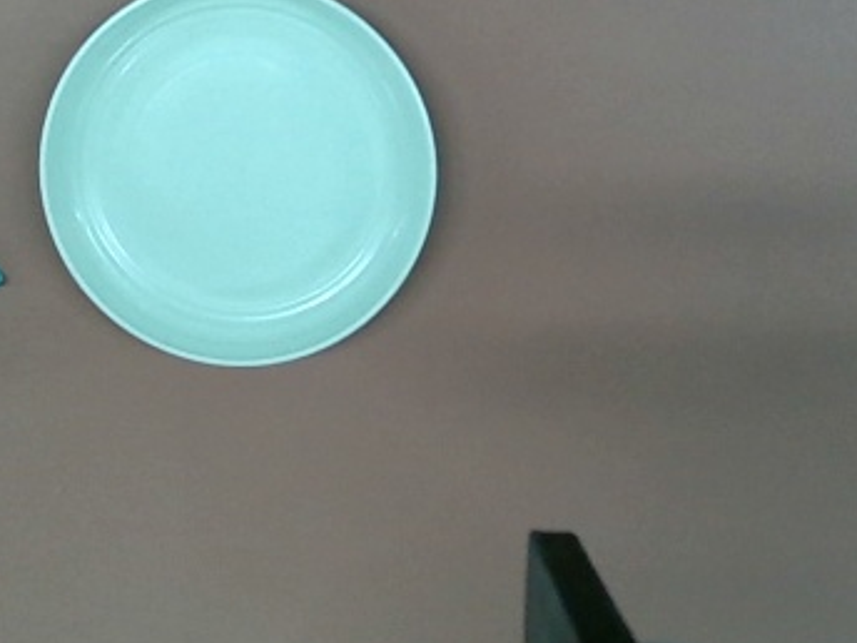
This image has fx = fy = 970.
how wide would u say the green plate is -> The green plate is roughly 7.8 inches across.
